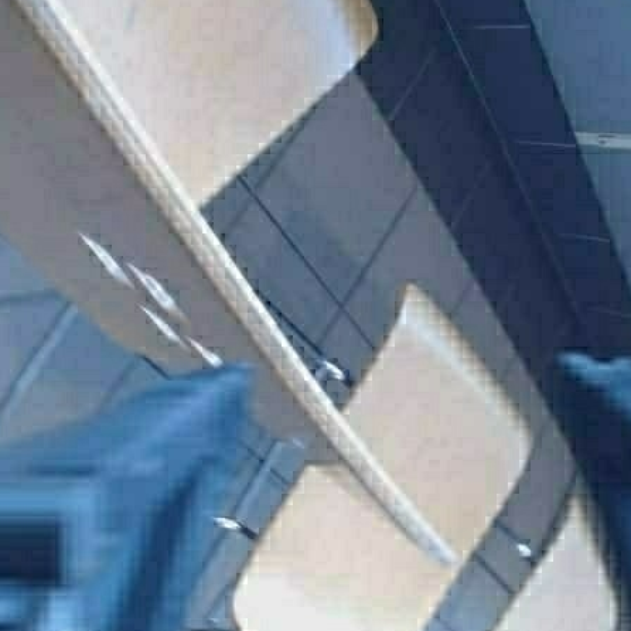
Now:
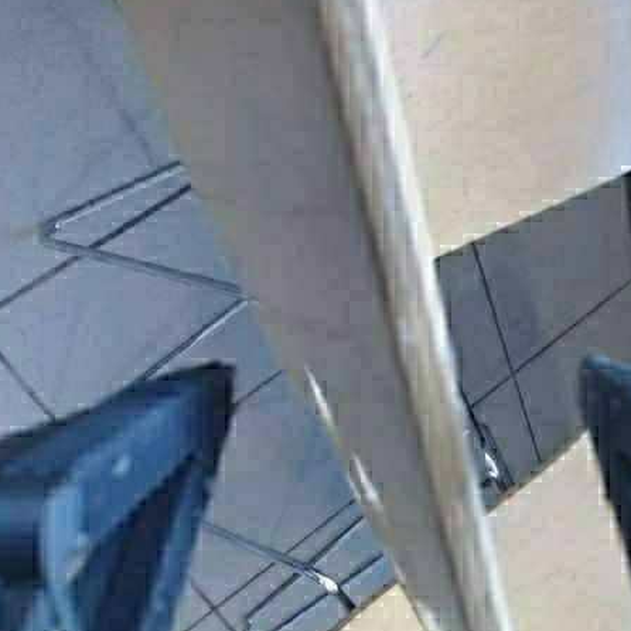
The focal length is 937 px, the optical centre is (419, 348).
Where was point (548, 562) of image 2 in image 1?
[418, 440]
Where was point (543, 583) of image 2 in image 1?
[422, 460]
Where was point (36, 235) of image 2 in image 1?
out of view
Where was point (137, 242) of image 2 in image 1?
out of view
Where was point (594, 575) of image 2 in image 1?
[463, 438]
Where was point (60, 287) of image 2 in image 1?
out of view
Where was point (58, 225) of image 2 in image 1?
out of view
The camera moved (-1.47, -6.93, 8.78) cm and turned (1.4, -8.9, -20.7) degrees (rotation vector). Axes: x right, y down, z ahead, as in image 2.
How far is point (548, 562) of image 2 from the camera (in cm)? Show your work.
Match in image 1: (418, 440)
Lens distortion: small
Corrected for the turn = (418, 440) rotated by (-1.4, 8.9, 20.7) degrees = (524, 484)
Parallax in y = 484 - 562 = -78 px
Pixels from centre = 484 - 348 = 136 px
Depth = (focal length * move down - pixels from centre * move ahead) / parallax = (937 * (-6.93) - 136 * 8.78) / (-78) = (-6493.41 - 1194.08) / (-78) = -7687.49 / (-78) = 98.6 cm
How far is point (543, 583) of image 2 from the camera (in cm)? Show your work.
Match in image 1: (422, 460)
Lens distortion: small
Corrected for the turn = (422, 460) rotated by (-1.4, 8.9, 20.7) degrees = (521, 504)
Parallax in y = 504 - 583 = -79 px
Pixels from centre = 504 - 348 = 156 px
Depth = (focal length * move down - pixels from centre * move ahead) / parallax = (937 * (-6.93) - 156 * 8.78) / (-79) = (-6493.41 - 1369.68) / (-79) = -7863.09 / (-79) = 99.5 cm
